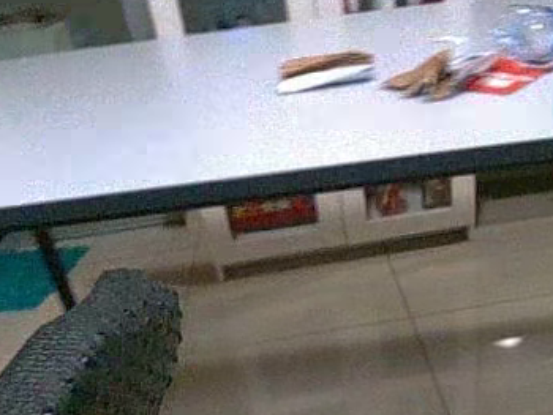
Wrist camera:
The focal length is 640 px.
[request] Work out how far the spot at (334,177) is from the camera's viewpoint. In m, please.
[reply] 0.478
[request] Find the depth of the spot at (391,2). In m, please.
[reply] 1.423
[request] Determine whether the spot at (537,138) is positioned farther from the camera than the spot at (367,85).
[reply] no
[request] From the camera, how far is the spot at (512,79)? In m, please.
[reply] 0.572
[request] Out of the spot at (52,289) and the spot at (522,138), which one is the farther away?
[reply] spot at (52,289)
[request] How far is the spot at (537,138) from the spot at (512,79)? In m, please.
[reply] 0.136
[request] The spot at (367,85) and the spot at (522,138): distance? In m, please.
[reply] 0.217
